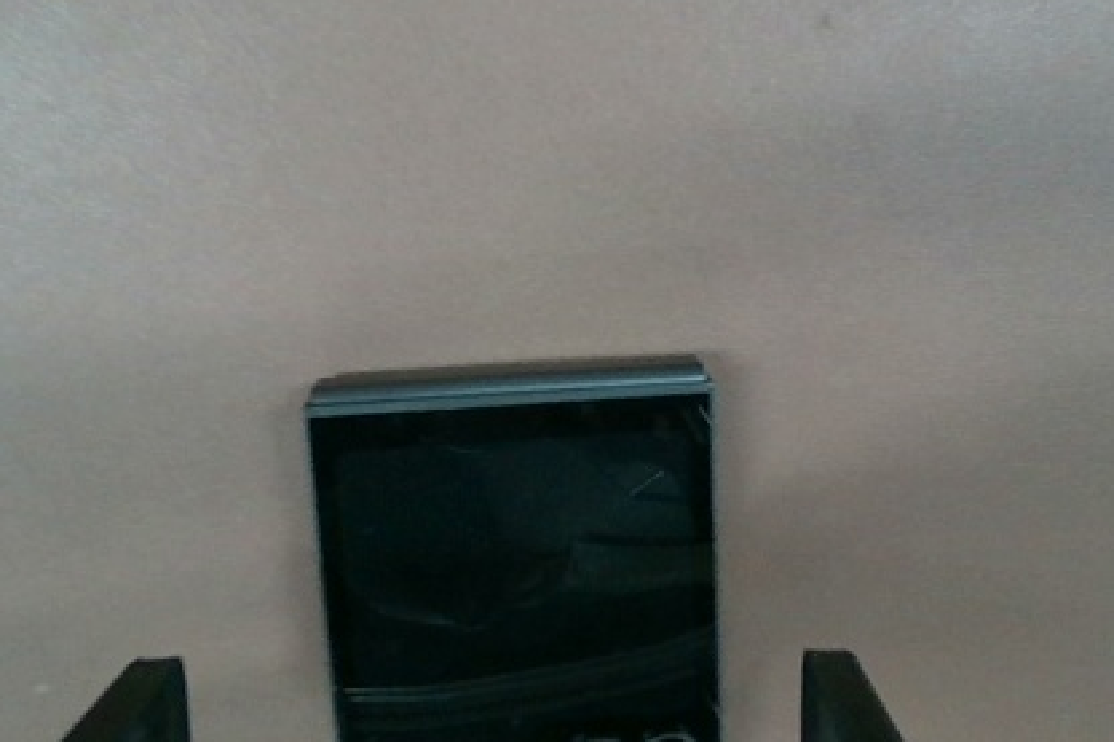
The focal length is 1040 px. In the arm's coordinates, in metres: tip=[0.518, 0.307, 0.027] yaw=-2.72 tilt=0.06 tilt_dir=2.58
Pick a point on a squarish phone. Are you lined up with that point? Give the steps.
Squarish phone: pixel (518, 593)
Spot straight below the gripper: (503, 612)
Error right in the image ≈ 0.003 m
Error up in the image ≈ 0.004 m
Image right, in the arm's axes = (cos(yaw), sin(yaw)) = (cos(-2.72), sin(-2.72)) = (-0.912, -0.409)
Image up, in the arm's axes = (-sin(yaw), cos(yaw)) = (0.409, -0.912)
Move = error right × image right + error up × image up = 0.003 × (-0.912, -0.409) + 0.004 × (0.409, -0.912) = (-0.001, -0.005) m
Goal = tip + move = (0.518, 0.307) + (-0.001, -0.005) = (0.517, 0.302) m
Length of the move = √((-0.001)² + (-0.005)²) = 0.005 m
Lined up (within 0.02 m)? 0.005 < 0.02, so yes
